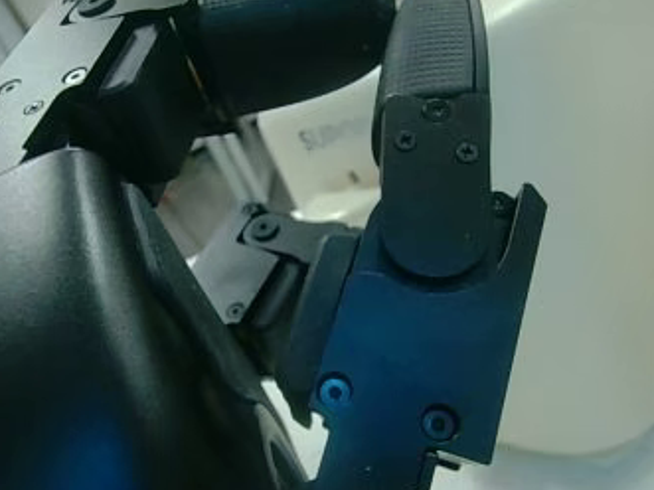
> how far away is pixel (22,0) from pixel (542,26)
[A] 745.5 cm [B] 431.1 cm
[B] 431.1 cm
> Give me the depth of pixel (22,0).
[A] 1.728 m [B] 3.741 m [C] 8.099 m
[B] 3.741 m
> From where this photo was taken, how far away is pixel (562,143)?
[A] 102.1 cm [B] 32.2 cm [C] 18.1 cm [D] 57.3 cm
[C] 18.1 cm
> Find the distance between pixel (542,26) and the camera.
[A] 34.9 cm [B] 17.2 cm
[B] 17.2 cm
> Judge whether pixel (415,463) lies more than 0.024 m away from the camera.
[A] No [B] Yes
[B] Yes
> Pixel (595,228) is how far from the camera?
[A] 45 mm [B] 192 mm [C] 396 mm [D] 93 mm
[B] 192 mm
